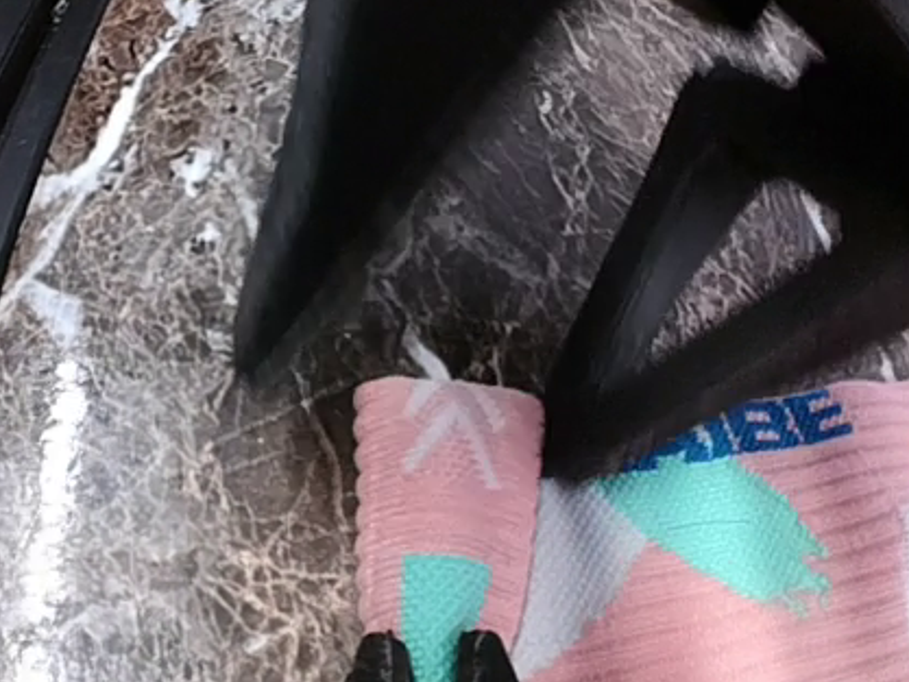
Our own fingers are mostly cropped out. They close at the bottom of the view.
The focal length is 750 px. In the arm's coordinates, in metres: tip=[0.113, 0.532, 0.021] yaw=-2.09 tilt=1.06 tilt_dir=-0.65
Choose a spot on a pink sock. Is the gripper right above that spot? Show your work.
Pink sock: pixel (864, 585)
Spot straight below the gripper: (430, 665)
Offset right in the picture ~ 0.079 m
Offset up in the picture ~ 0.008 m
Picture right, in the arm's axes = (cos(yaw), sin(yaw)) = (cos(-2.09), sin(-2.09)) = (-0.496, -0.868)
Picture up, in the arm's axes = (-sin(yaw), cos(yaw)) = (0.868, -0.496)
Move = offset right * picture right + offset up * picture up = 0.079 * (-0.496, -0.868) + 0.008 * (0.868, -0.496) = (-0.032, -0.073) m
New position = tip + move = (0.113, 0.532) + (-0.032, -0.073) = (0.081, 0.459) m
Length of the move = sqrt((-0.032)**2 + (-0.073)**2) = 0.080 m
Lined up (within 0.02 m)? 0.080 >= 0.02, so no
